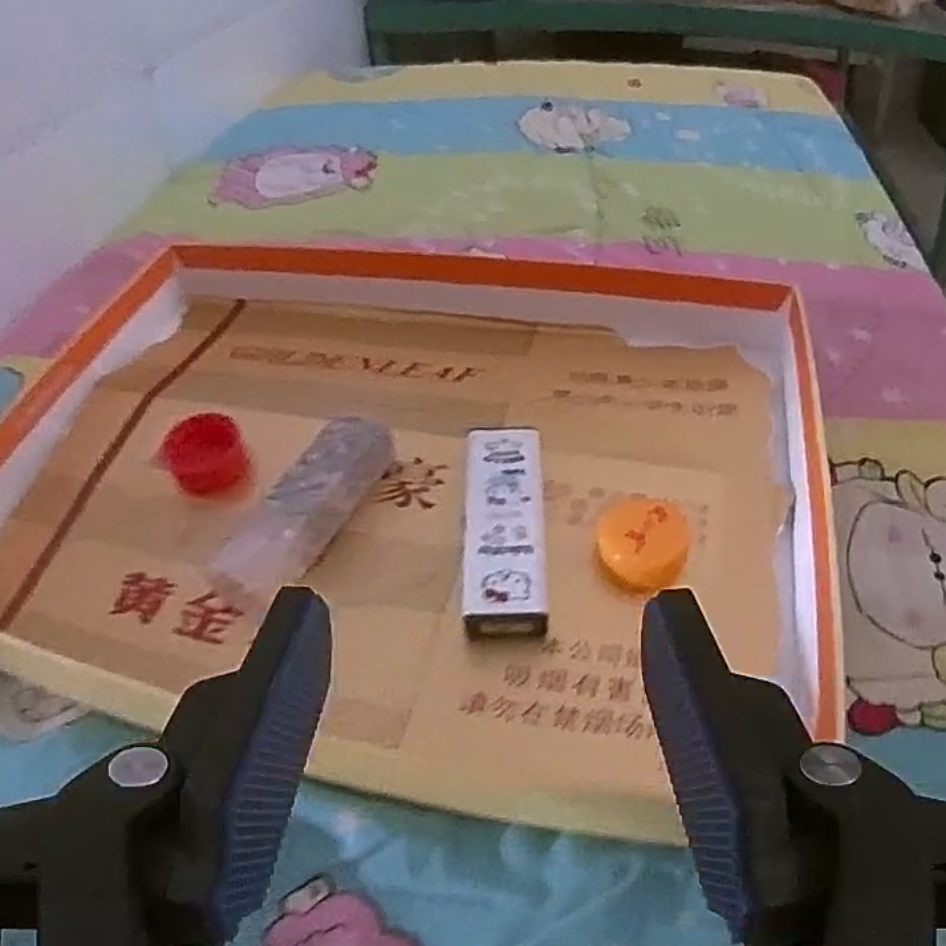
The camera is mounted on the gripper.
- If a robot sorting these two by position mixed up its rule and ordered them right-to-left instead of left-to-right, which comes first, the orange cap at pixel 644,545 or the red cap at pixel 206,453?
= the orange cap
- If the orange-rimmed shallow box at pixel 820,496 were knocked straight sideways toward the closer of the photo's left and right edges, which edge would it head for, right or left?
= right
- If I'm looking into the lens and want the red cap at pixel 206,453 moved next to the orange cap at pixel 644,545, do I move it to my right or left?
= left
